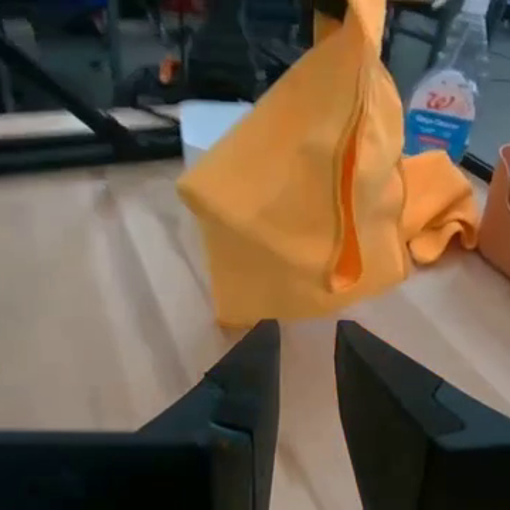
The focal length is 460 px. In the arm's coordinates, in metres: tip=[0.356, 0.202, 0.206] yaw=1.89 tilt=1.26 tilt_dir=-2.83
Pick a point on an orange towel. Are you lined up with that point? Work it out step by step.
Orange towel: pixel (310, 203)
Spot straight below the gripper: below the picture
Error right in the picture ≈ 0.014 m
Error up in the picture ≈ 0.137 m
Picture right, in the arm's axes = (cos(yaw), sin(yaw)) = (cos(1.89), sin(1.89)) = (-0.314, 0.949)
Picture up, in the arm's axes = (-sin(yaw), cos(yaw)) = (-0.949, -0.314)
Move = error right × picture right + error up × picture up = 0.014 × (-0.314, 0.949) + 0.137 × (-0.949, -0.314) = (-0.134, -0.030) m
Goal = tip + move = (0.356, 0.202) + (-0.134, -0.030) = (0.222, 0.172) m
Distance to move = √((-0.134)² + (-0.030)²) = 0.137 m
Lined up (within 0.02 m)? 0.137 ≥ 0.02, so no
